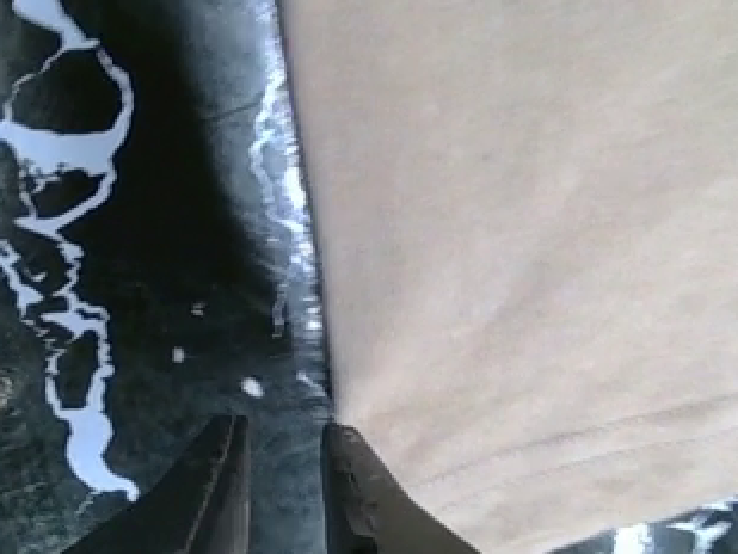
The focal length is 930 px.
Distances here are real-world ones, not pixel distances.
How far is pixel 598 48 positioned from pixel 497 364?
0.186ft

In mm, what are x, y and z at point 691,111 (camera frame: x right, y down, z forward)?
(54, -28, 164)

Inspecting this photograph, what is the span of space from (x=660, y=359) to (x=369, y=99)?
80 mm

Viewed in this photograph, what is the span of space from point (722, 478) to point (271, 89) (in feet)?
0.43

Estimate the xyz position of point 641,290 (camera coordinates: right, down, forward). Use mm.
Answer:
(50, 3, 175)

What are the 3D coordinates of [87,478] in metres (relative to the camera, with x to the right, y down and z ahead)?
(-0.051, 0.037, 0.164)

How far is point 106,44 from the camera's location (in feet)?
0.45

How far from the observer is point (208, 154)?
0.15 meters

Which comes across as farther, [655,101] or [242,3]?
[655,101]

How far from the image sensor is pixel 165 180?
0.15 meters

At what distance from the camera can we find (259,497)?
0.576 ft

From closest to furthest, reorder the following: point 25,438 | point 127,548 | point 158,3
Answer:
1. point 127,548
2. point 158,3
3. point 25,438

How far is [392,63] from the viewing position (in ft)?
0.49

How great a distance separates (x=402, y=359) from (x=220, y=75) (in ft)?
0.19

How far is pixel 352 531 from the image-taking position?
0.10m

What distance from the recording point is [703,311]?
0.596 ft

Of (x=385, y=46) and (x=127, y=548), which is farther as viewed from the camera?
(x=385, y=46)

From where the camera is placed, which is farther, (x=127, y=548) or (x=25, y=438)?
(x=25, y=438)

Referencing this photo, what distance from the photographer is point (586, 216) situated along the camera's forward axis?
165mm

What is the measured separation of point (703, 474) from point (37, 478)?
5.36 inches

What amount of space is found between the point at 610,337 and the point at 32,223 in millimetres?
106

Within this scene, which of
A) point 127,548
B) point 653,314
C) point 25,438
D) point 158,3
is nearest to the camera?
point 127,548

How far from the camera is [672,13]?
0.16 meters
